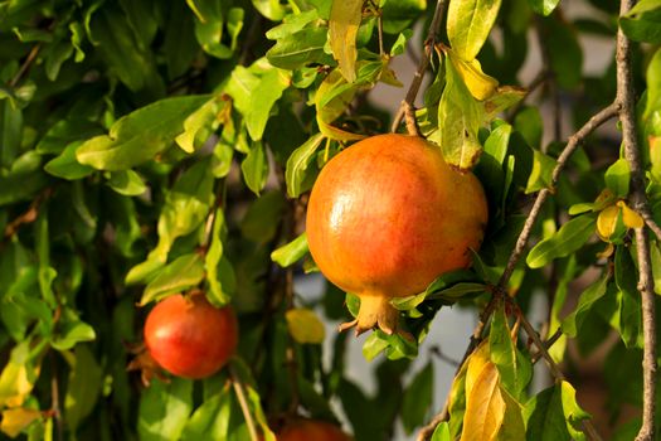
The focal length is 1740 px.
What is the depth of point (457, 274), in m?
0.783
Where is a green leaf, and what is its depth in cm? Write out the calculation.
Location: (139, 134)
Endpoints: (81, 163), (208, 97)
Size in the image = sqrt((208 - 81)**2 + (163 - 97)**2) = 143 px
True size ~ 7.8 cm
Depth = focal length * true size / size in the image = 1740 * 7.8 / 143 = 94.9 cm
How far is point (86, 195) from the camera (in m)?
1.072
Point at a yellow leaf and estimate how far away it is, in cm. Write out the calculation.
Location: (474, 77)
Endpoints: (447, 49), (492, 95)
Size in the image = sqrt((492 - 447)**2 + (95 - 49)**2) = 64 px
True size ~ 2.8 cm
Depth = focal length * true size / size in the image = 1740 * 2.8 / 64 = 76.1 cm
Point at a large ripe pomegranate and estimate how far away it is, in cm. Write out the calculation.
Location: (393, 222)
Endpoints: (340, 328), (441, 154)
Size in the image = sqrt((441 - 340)**2 + (328 - 154)**2) = 201 px
True size ~ 8.8 cm
Depth = focal length * true size / size in the image = 1740 * 8.8 / 201 = 76.2 cm
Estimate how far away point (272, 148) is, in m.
0.986
